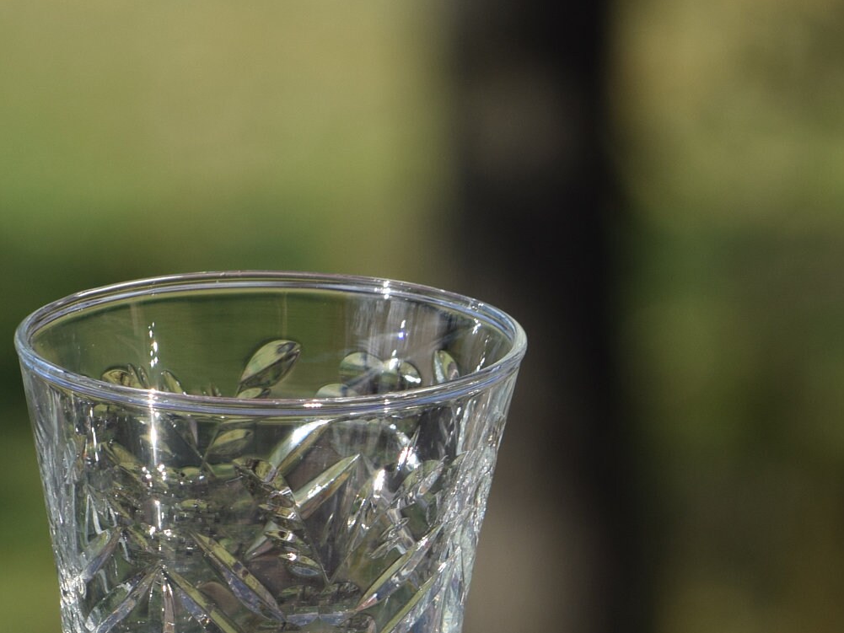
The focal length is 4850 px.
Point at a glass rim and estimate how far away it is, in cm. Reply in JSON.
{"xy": [266, 282], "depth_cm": 66.2}
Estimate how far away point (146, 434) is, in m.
0.63
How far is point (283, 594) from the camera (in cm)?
63.3
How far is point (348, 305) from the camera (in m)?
0.66
